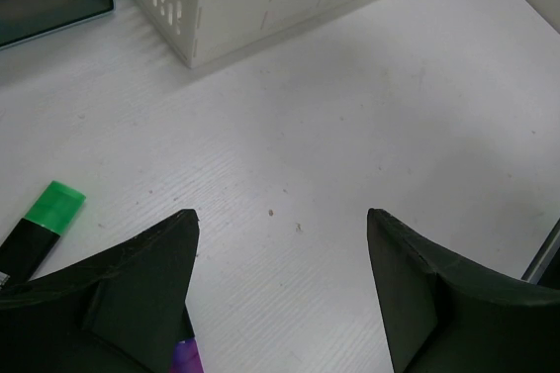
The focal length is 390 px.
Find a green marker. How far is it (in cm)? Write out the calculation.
Pixel: (33, 237)
Endpoints: (12, 231), (45, 256)
Size in the image = √((45 − 12)² + (256 − 231)²) = 41 px
Actual size ≈ 2.6 cm
Distance = focal length × actual size ÷ size in the image = 390 × 2.6 ÷ 41 = 24.7 cm
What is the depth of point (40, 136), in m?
0.295
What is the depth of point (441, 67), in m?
0.476
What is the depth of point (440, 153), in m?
0.418
